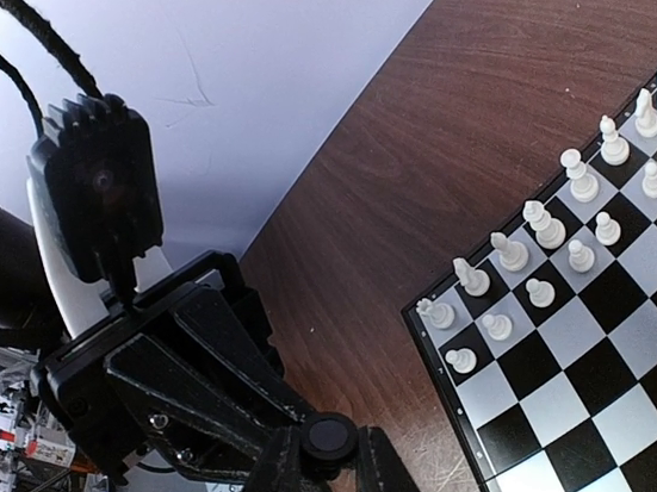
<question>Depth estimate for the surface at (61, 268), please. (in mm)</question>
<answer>123</answer>
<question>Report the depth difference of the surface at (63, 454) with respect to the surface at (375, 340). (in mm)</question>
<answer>274</answer>
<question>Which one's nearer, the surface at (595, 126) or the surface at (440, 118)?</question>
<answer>surface at (595, 126)</answer>
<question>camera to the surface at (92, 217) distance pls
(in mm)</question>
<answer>102</answer>
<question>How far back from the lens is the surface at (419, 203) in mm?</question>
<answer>351</answer>
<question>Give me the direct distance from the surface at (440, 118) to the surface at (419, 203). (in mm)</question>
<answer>94</answer>
